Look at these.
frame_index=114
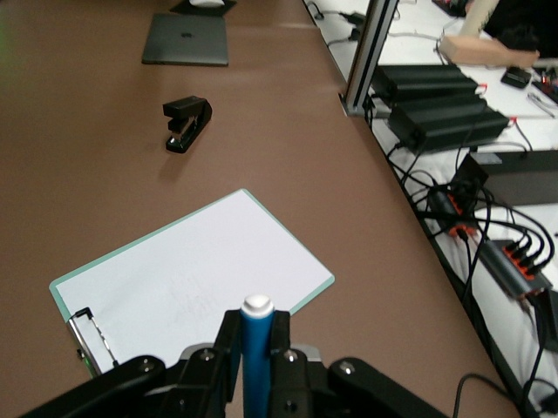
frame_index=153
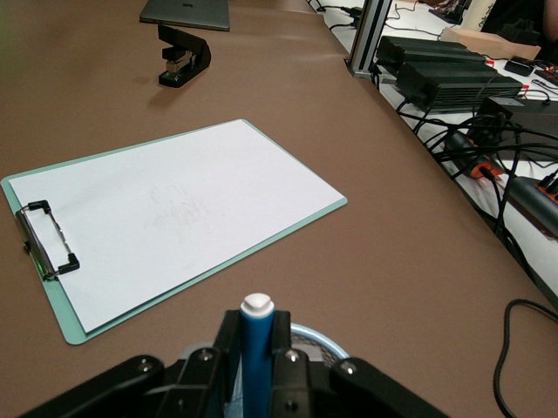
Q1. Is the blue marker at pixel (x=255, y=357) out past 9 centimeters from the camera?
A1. yes

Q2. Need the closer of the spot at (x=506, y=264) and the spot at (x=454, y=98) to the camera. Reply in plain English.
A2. Going with the spot at (x=506, y=264).

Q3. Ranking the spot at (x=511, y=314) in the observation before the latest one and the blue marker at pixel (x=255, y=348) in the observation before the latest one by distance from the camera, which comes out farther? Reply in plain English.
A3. the spot at (x=511, y=314) in the observation before the latest one

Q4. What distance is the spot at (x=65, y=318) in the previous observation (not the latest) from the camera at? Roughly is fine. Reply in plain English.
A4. The spot at (x=65, y=318) in the previous observation (not the latest) sits about 40 centimeters away.

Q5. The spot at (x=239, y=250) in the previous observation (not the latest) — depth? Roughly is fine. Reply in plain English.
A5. It's about 49 centimeters away.

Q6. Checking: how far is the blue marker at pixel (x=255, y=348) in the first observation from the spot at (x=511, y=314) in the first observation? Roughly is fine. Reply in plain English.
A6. Looks like 49 centimeters.

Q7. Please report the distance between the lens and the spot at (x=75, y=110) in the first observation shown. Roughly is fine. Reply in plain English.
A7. Around 67 centimeters.

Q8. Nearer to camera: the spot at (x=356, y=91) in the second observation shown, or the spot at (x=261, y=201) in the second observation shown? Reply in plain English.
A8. Closer: the spot at (x=261, y=201) in the second observation shown

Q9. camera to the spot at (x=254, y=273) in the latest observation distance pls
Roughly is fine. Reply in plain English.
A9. Approximately 31 centimeters.

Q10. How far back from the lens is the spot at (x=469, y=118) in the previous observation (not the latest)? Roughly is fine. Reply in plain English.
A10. 73 centimeters or so.

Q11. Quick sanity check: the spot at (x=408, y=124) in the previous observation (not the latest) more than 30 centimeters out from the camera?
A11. yes

